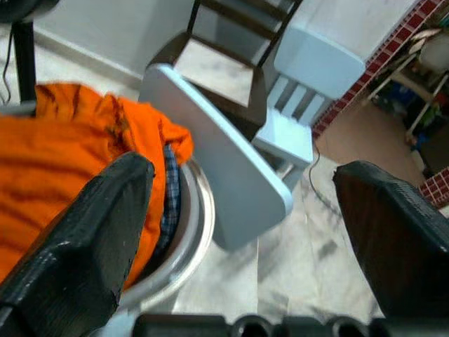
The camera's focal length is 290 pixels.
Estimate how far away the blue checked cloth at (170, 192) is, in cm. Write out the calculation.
Physical size ≈ 15.2 cm
Opposite edges: (164, 250), (174, 155)
Apparent size = sqrt((174 - 164)^2 + (250 - 155)^2) = 96 px
Depth = focal length * physical size / apparent size = 290 * 15.2 / 96 = 45.9 cm
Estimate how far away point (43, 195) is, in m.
0.330
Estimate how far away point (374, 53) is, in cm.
114.7
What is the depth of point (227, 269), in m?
1.026
